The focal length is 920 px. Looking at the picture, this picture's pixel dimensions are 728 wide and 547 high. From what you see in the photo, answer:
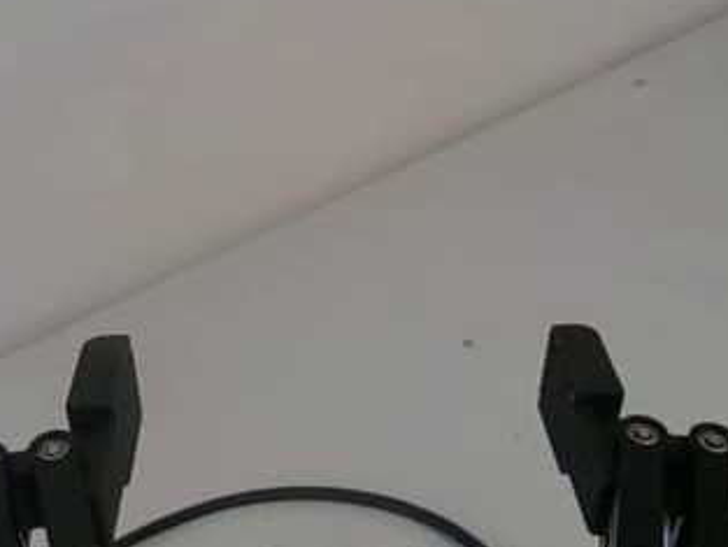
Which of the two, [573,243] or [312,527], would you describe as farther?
[573,243]

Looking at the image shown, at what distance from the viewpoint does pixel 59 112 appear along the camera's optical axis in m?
0.42

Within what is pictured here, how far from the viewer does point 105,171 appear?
0.45 m

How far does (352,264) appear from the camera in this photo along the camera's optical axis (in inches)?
19.17

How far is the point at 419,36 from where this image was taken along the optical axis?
53.7 cm

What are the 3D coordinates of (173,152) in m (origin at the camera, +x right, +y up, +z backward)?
(-0.098, 0.062, -0.469)

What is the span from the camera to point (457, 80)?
1.865 feet

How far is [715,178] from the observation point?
535 mm

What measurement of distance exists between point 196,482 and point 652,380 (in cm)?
18.9

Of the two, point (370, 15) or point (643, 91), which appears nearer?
point (370, 15)

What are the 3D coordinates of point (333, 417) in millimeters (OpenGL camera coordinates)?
(-13, -60, -380)

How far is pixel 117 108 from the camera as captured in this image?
17.33 inches

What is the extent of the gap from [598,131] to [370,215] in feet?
0.57

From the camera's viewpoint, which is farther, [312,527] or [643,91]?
[643,91]

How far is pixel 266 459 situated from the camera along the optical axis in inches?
14.31

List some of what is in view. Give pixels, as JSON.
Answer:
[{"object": "cable", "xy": [270, 494]}]

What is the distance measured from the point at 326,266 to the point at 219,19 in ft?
0.45

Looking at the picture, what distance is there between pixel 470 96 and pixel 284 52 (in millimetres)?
147
